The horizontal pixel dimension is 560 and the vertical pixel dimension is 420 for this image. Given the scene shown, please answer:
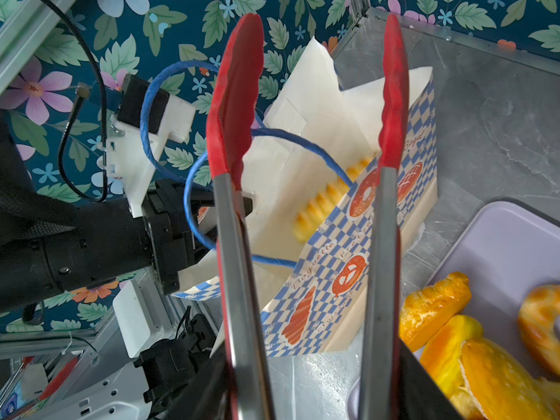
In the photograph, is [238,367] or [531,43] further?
[531,43]

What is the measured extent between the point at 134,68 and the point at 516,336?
68.5 centimetres

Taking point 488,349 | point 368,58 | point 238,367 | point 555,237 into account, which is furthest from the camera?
point 368,58

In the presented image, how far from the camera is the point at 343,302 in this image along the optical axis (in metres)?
0.318

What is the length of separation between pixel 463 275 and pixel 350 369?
0.216 meters

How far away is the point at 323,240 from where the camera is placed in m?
0.216

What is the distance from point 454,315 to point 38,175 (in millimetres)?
671

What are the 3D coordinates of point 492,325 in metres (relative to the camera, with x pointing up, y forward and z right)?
(-0.146, 0.327, 0.286)

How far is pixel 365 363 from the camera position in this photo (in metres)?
0.063

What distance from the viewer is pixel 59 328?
2.205ft

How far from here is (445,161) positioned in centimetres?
41.2

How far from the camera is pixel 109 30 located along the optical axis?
0.420m

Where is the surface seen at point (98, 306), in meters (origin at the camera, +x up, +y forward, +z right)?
(-0.216, 0.701, -0.432)

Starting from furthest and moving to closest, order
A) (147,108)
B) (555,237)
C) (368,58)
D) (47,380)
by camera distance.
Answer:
1. (47,380)
2. (368,58)
3. (555,237)
4. (147,108)

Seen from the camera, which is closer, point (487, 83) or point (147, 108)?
point (147, 108)

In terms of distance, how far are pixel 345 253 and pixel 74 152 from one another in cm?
49.7

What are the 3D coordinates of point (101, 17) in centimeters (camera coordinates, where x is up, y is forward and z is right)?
(26.4, 40.6, -25.8)

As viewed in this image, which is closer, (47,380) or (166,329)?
(166,329)

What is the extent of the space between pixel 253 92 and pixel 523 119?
48.2cm

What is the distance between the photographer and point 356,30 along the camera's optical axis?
587mm

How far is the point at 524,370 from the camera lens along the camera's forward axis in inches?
9.87

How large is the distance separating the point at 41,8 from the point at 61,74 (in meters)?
0.091

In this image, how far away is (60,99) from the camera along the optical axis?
44.1cm
